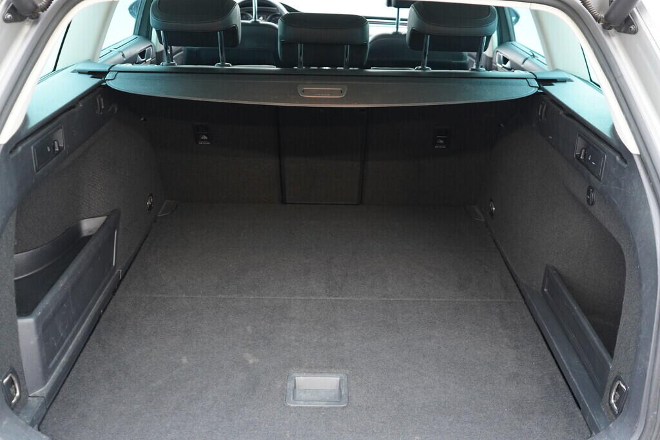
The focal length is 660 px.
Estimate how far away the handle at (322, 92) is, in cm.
160.7
